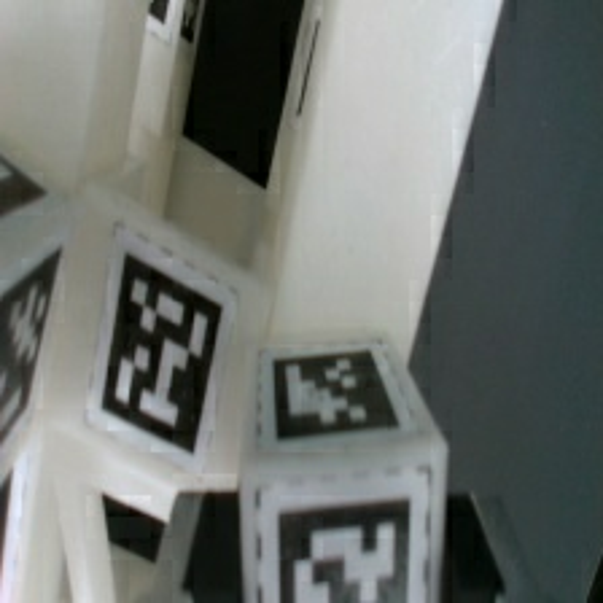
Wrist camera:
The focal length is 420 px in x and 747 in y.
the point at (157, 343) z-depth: 8.7cm
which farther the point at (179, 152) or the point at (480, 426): the point at (480, 426)
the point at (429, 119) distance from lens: 8.4cm
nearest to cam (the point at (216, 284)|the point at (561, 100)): the point at (216, 284)
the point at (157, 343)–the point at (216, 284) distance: 1.4cm
